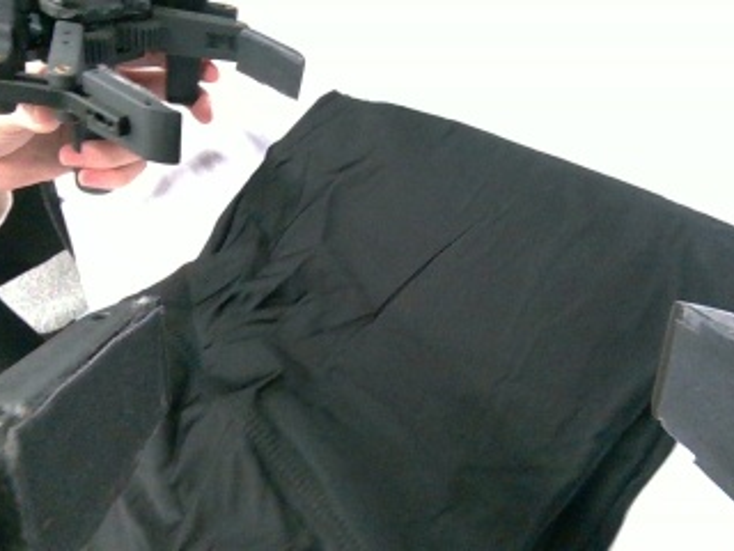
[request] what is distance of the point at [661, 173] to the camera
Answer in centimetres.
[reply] 18.8
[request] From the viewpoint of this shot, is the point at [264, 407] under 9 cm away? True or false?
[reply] false
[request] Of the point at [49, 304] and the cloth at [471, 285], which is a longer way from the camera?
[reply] point at [49, 304]
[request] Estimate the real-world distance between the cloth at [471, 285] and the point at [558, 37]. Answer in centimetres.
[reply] 14.9
